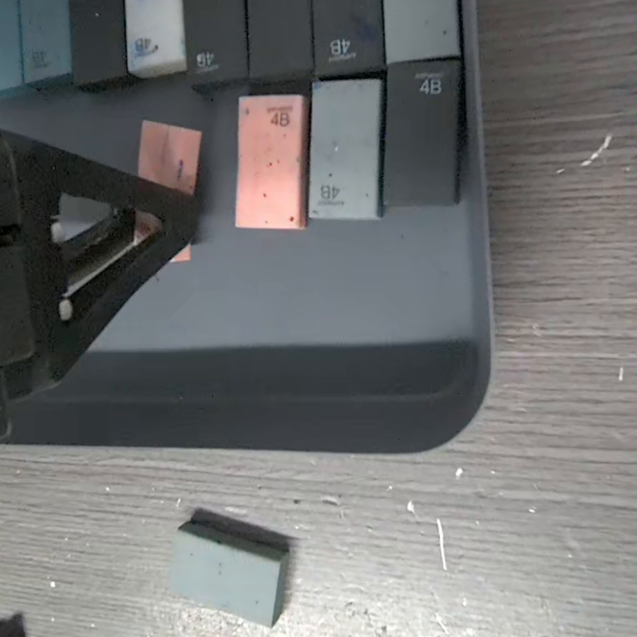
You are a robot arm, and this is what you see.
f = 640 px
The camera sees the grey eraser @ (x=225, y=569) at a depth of 24.4 centimeters.
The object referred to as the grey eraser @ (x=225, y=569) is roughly 4.6 centimeters long.
